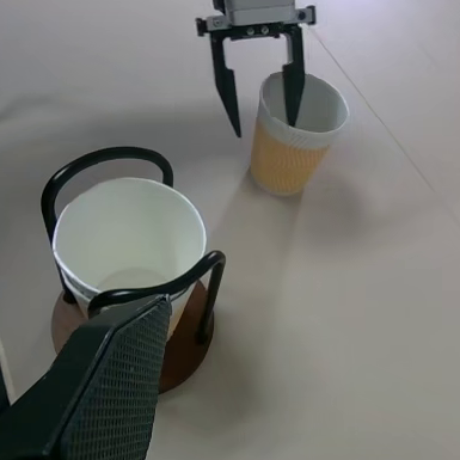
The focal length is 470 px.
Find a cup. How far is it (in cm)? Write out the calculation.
Position in the image: (287, 154)
Endpoints: (292, 194), (308, 75)
Span in the image = √((308 − 292)² + (194 − 75)²) = 120 px
Physical span ≈ 10.5 cm
Distance from the camera = focal length × physical span / span in the image = 470 × 10.5 / 120 = 41.1 cm
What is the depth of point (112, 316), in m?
0.086
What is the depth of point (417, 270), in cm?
44.0
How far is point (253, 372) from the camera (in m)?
0.340
